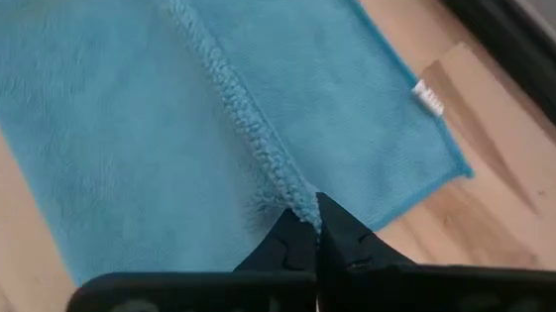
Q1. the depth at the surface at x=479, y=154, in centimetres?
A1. 18.7

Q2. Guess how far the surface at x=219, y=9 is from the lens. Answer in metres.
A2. 0.189

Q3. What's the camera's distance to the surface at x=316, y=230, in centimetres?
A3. 8.1

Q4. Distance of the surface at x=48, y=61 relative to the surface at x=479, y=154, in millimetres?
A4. 251

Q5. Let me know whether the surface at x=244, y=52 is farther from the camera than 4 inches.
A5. Yes.

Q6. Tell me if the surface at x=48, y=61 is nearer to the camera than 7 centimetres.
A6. No.

